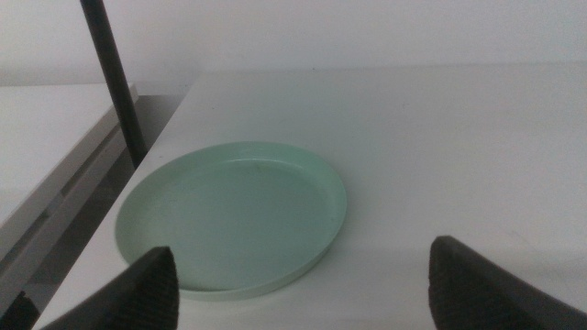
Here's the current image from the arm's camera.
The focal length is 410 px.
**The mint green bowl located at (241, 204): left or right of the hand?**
left

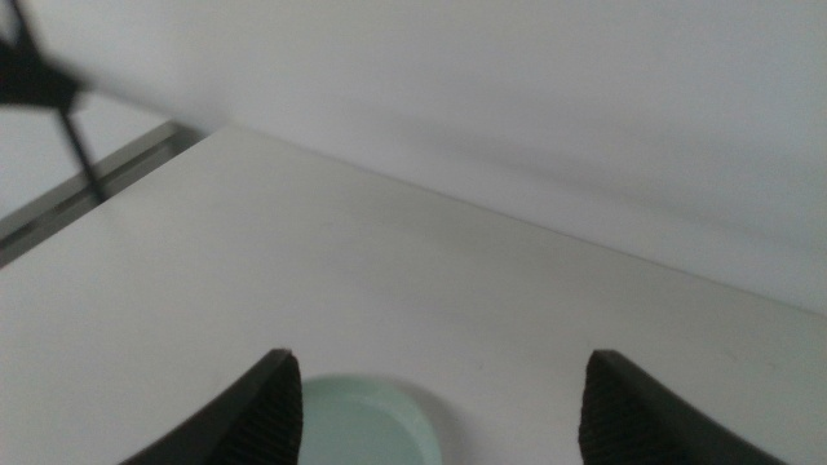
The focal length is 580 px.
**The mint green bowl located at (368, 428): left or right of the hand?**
left

